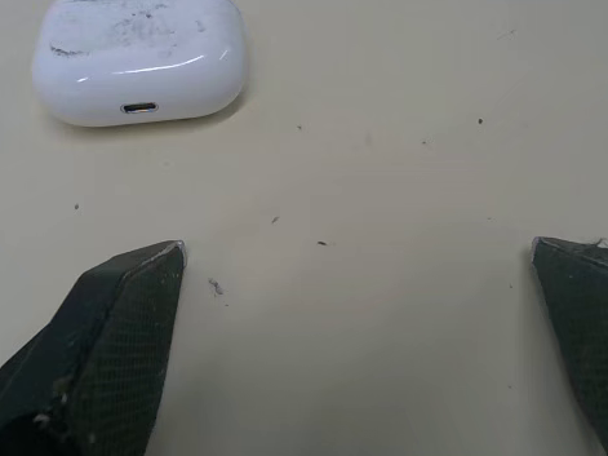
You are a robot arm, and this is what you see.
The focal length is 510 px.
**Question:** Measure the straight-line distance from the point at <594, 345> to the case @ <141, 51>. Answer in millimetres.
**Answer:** about 105 mm

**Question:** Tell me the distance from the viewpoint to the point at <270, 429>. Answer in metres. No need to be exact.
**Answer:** about 0.09 m

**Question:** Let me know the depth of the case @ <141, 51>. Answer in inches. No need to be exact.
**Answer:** about 4 in

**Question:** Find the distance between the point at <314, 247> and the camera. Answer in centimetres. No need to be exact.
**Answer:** about 11 cm

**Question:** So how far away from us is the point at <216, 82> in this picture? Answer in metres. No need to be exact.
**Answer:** about 0.11 m

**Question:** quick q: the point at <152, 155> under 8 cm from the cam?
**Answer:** nope

